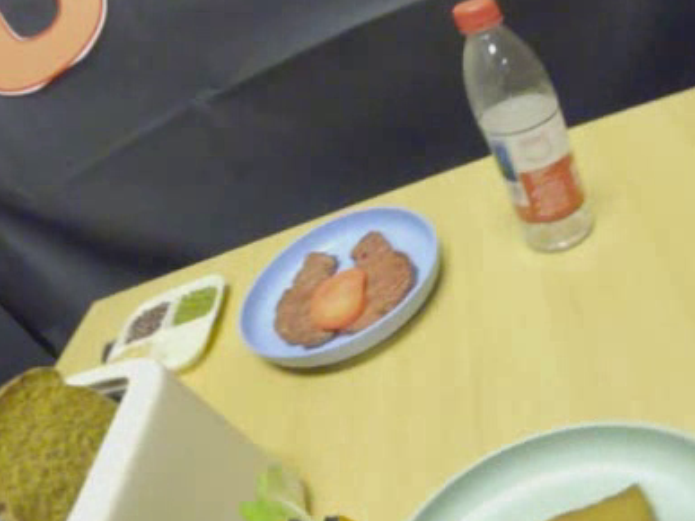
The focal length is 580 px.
Query: Compare the point at column 277, row 220 with the point at column 126, row 6: which one is closer to the camera?
Result: The point at column 126, row 6.
Query: Compare the point at column 180, row 13 with the point at column 487, row 112: which one is closer to the camera?
Result: The point at column 487, row 112.
Query: Compare the point at column 61, row 309 with the point at column 419, row 169: which one is closer to the camera?
Result: The point at column 419, row 169.
Query: In this picture, how far from the camera is the point at column 322, row 421 (centimetres)?
Result: The point at column 322, row 421 sits about 43.0 cm away.
Query: Give me the direct distance from the point at column 61, row 309 to the point at column 126, row 6. Use centimetres.
Result: About 61.3 cm.
